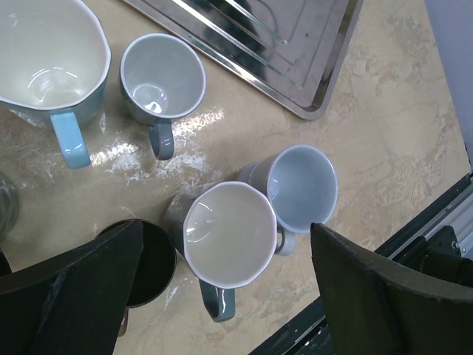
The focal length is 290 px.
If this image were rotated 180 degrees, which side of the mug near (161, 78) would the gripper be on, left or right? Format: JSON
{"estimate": "left"}
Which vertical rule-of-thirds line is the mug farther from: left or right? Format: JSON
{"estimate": "right"}
